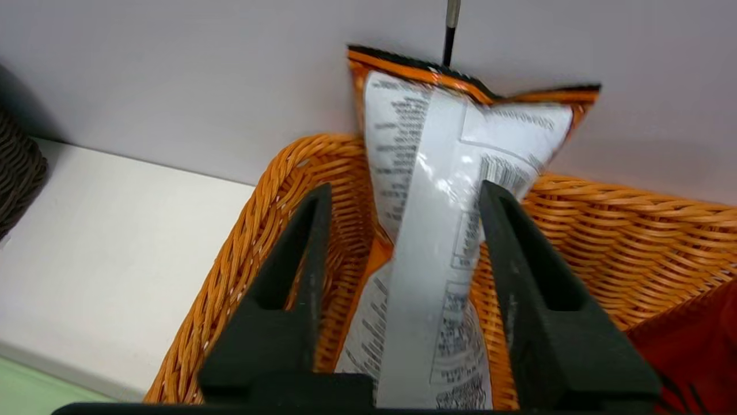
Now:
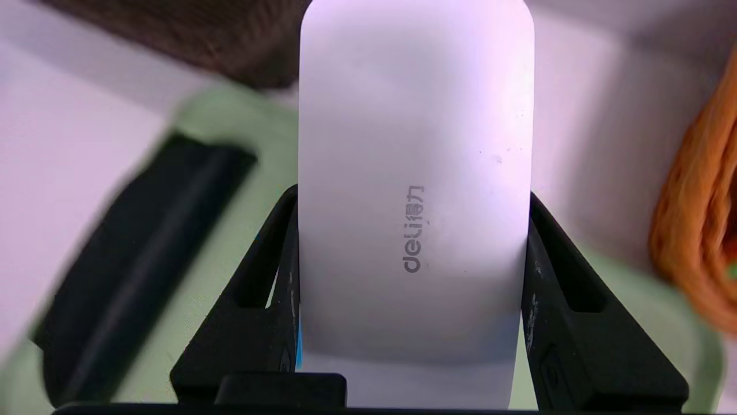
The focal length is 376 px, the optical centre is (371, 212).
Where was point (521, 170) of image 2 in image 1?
moved
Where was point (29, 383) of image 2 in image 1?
out of view
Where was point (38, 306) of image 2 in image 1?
out of view
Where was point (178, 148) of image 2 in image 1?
out of view
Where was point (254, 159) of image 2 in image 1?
out of view
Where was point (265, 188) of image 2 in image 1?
out of view
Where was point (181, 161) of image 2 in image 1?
out of view
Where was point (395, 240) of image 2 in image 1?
out of view
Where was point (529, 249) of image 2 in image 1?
on the gripper
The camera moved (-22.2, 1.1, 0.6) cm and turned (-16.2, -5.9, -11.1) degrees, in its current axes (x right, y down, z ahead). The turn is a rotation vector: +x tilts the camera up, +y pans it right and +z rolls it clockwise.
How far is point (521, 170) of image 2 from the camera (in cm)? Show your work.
Match in image 1: it moved, so can't triangulate
Depth: about 10.2 cm
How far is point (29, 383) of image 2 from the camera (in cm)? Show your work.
Match in image 1: out of view, so can't triangulate
Depth: about 23.6 cm
